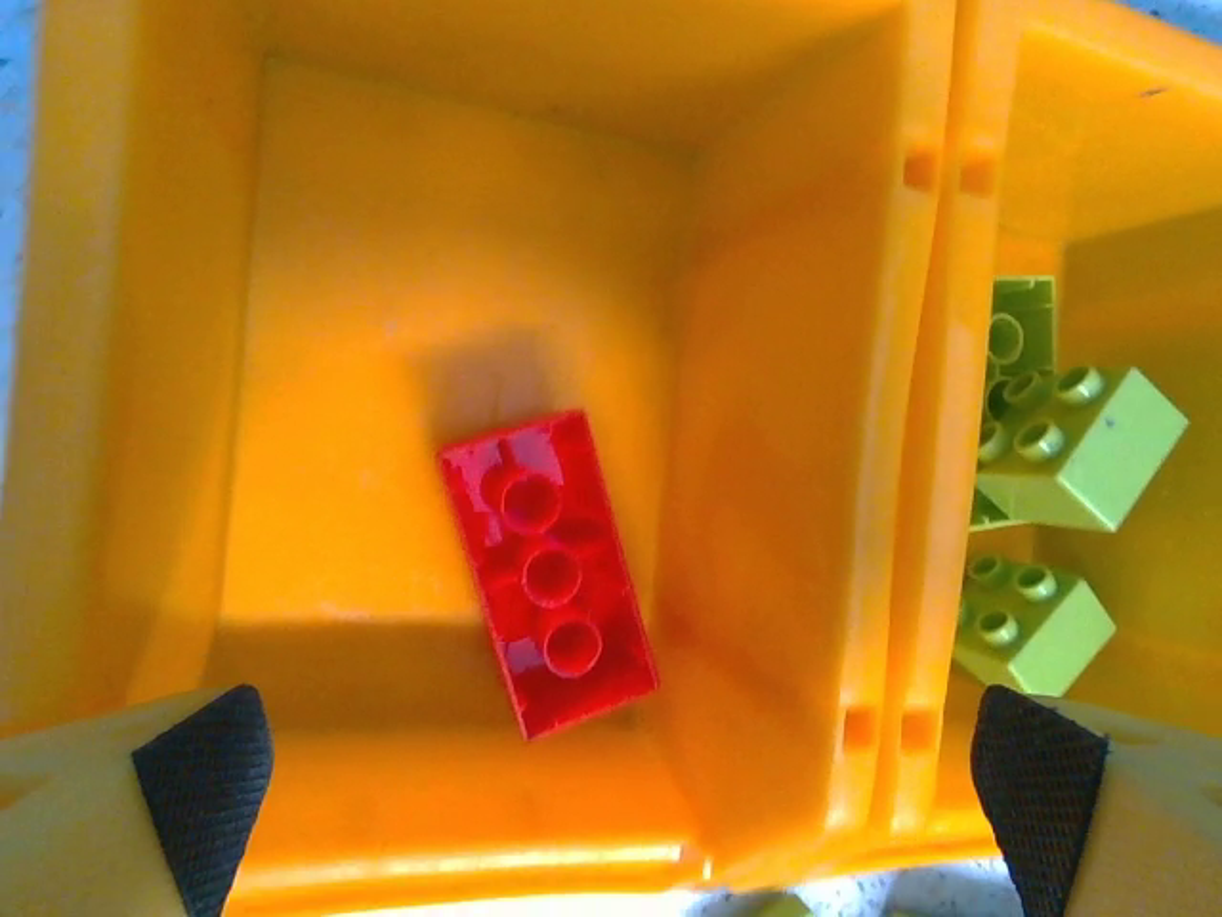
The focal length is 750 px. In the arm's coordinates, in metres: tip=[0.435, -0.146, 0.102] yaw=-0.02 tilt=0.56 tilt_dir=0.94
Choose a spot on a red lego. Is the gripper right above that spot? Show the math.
Red lego: at (548, 574)
Spot straight below the gripper: (513, 609)
Offset right in the image ~ 0.007 m
Offset up in the image ~ 0.008 m
Image right, in the arm's axes = (cos(yaw), sin(yaw)) = (cos(-0.02), sin(-0.02)) = (1.000, -0.020)
Image up, in the arm's axes = (-sin(yaw), cos(yaw)) = (0.020, 1.000)
Move = offset right * image right + offset up * image up = 0.007 * (1.000, -0.020) + 0.008 * (0.020, 1.000) = (0.007, 0.008) m
New position = tip + move = (0.435, -0.146) + (0.007, 0.008) = (0.442, -0.138) m
Distance to move = sqrt(0.007**2 + 0.008**2) = 0.011 m
Lined up (within 0.02 m)? 0.011 < 0.02, so yes
